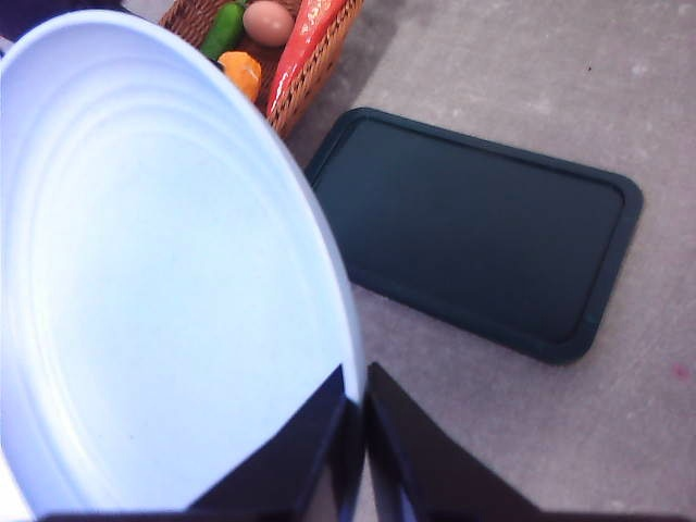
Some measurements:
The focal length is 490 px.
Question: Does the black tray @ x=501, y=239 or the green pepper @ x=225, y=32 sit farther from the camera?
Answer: the green pepper

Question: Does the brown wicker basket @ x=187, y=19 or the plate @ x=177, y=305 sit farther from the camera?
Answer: the brown wicker basket

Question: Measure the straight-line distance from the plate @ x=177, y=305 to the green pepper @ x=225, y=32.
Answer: 42.8 centimeters

